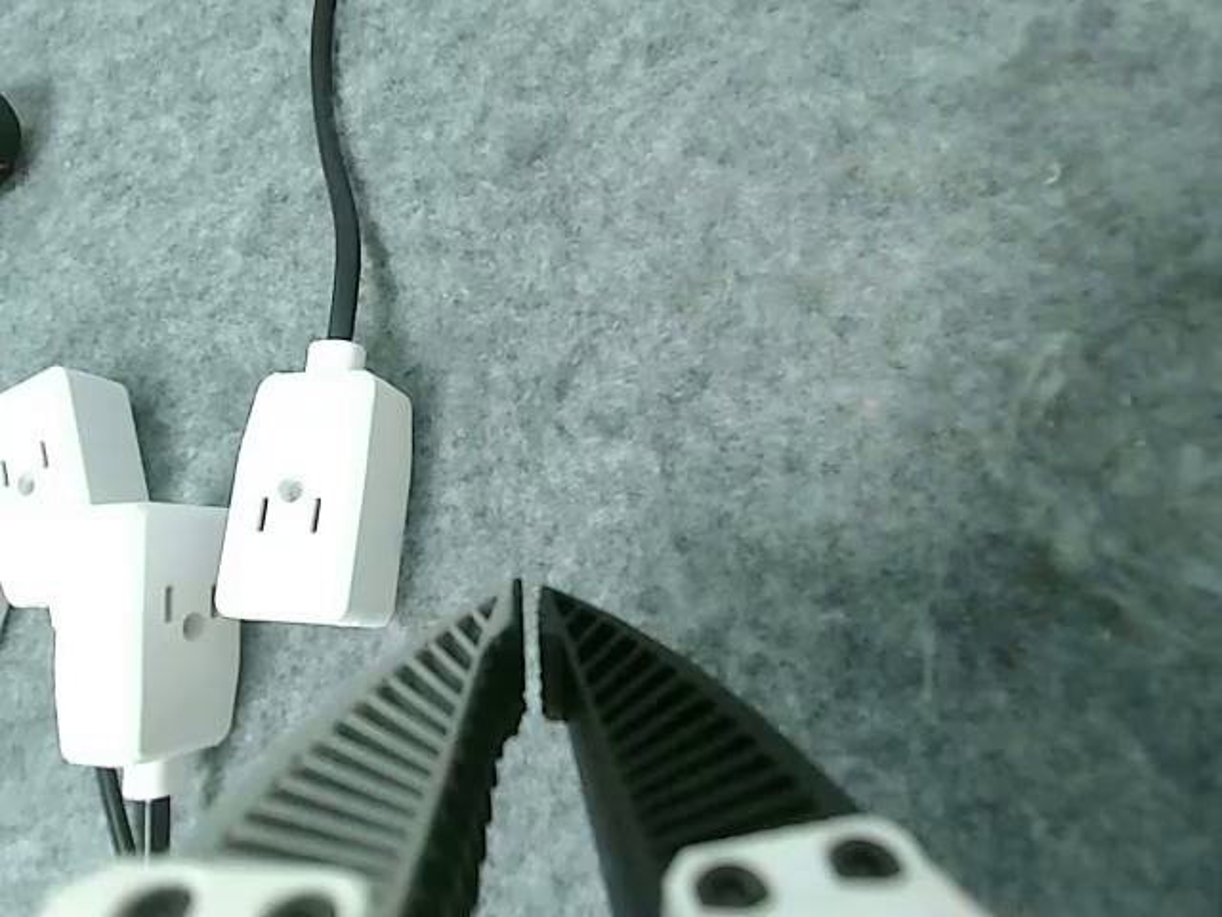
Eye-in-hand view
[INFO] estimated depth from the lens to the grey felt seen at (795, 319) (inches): 6.4
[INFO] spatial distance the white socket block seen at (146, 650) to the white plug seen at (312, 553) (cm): 3.6
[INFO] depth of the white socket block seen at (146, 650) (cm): 16.2
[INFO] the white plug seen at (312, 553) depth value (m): 0.162
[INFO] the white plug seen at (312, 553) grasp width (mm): 33
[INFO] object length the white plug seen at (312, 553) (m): 0.056
